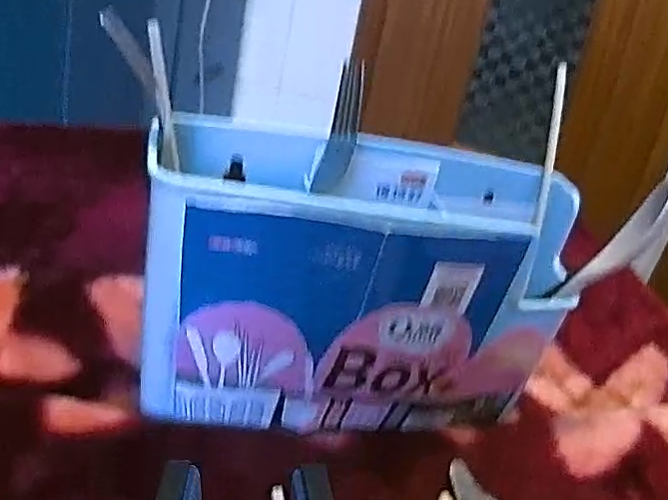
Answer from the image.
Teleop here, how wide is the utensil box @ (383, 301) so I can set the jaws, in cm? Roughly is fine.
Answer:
13
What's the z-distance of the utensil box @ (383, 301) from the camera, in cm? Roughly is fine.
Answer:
22
